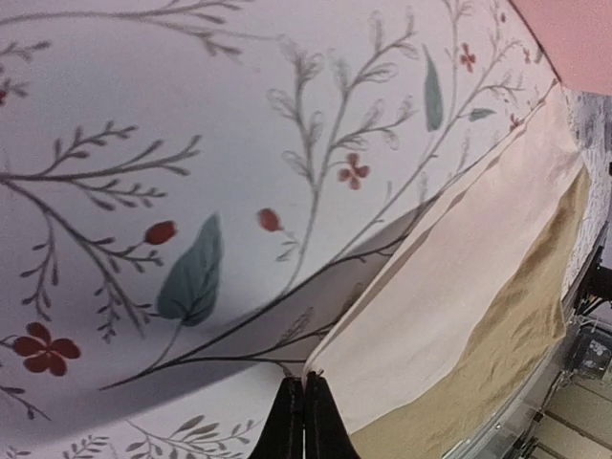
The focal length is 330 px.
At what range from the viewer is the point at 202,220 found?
0.083 metres

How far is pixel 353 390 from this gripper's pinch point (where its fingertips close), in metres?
0.042

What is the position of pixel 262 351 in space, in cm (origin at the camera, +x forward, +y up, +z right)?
(10.3, -4.2, -1.4)

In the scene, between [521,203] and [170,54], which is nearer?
[170,54]

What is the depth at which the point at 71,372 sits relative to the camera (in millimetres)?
71

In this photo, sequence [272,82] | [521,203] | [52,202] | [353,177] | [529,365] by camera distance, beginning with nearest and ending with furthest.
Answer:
1. [52,202]
2. [272,82]
3. [353,177]
4. [521,203]
5. [529,365]

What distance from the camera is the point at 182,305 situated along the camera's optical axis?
0.085 m

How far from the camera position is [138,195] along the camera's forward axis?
73mm

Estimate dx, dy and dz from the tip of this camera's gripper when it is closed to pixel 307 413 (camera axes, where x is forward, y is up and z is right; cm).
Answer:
(-1.7, 0.2, 0.1)

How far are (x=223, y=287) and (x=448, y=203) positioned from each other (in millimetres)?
102

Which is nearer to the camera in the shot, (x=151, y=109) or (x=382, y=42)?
(x=151, y=109)

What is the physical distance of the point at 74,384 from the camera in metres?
0.072

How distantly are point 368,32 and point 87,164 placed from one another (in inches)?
3.70

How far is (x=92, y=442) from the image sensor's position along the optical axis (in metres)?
0.077

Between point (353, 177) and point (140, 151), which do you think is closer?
point (140, 151)

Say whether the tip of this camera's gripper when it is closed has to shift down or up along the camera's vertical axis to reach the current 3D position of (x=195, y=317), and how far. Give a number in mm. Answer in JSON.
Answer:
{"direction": "up", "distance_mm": 25}

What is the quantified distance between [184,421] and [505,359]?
26.1 cm

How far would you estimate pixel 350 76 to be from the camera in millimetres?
96

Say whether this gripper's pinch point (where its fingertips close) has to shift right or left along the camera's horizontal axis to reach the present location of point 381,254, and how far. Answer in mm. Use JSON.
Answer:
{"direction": "right", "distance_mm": 29}

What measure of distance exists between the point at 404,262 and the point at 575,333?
0.858 m

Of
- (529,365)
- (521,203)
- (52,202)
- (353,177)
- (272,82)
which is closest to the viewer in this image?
(52,202)

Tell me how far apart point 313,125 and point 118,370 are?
0.093 metres

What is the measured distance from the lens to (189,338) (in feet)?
0.291

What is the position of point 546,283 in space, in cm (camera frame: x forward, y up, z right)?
(22.8, -5.1, 21.3)

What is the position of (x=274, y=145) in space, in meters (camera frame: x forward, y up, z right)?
(0.089, 0.022, -0.008)

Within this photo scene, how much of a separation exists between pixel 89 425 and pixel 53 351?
1.21 inches

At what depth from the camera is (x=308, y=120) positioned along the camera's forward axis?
9.2 cm
